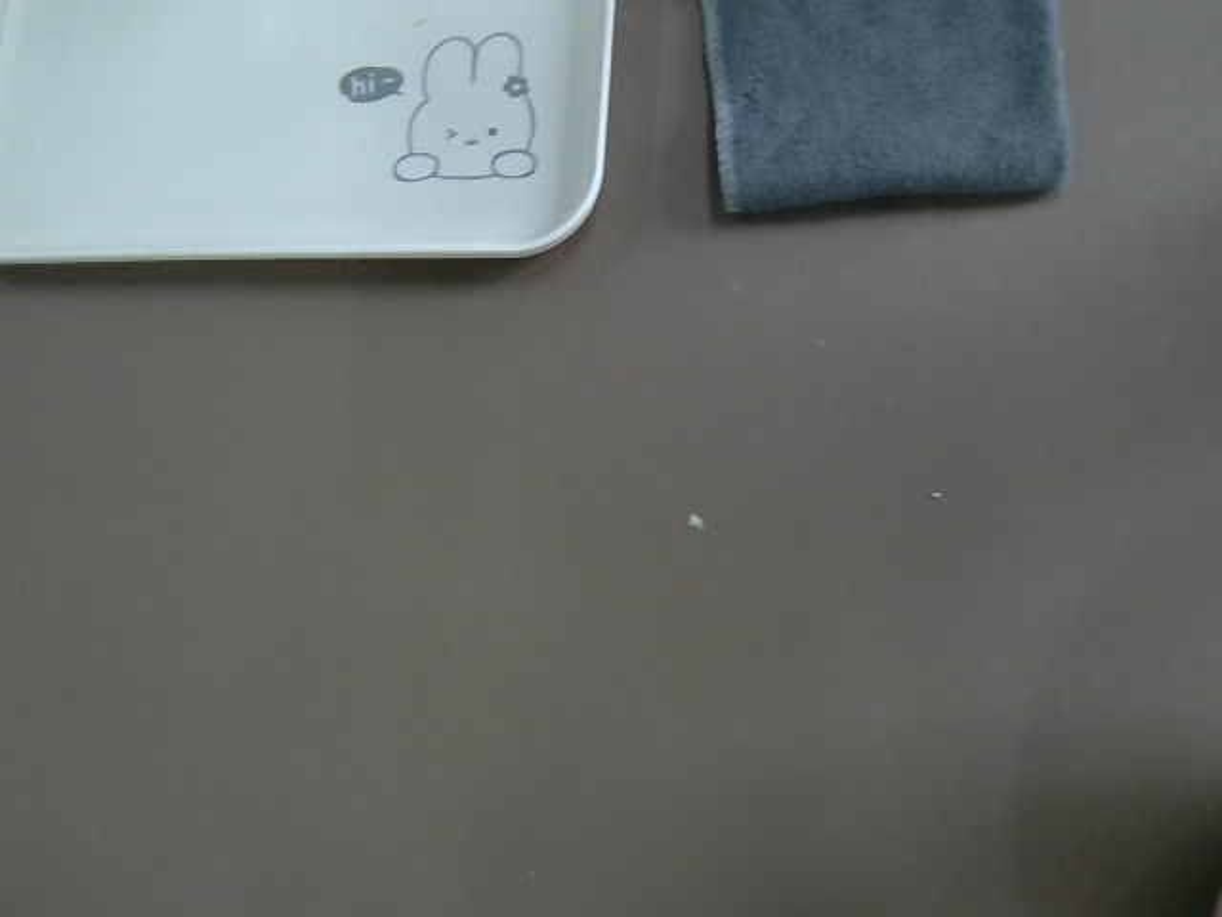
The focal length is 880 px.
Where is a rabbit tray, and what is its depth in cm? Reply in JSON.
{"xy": [176, 128], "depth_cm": 38.5}
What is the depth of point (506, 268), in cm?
34.9
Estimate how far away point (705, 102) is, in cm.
34.4
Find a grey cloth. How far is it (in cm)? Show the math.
Position in the image: (846, 100)
Opposite edges: (715, 106), (1062, 85)
Size in the image = √((1062 − 715)² + (106 − 85)²) = 348 px
Actual size ≈ 12.2 cm
Depth = focal length × actual size / size in the image = 880 × 12.2 / 348 = 30.9 cm
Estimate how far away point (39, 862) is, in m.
0.34
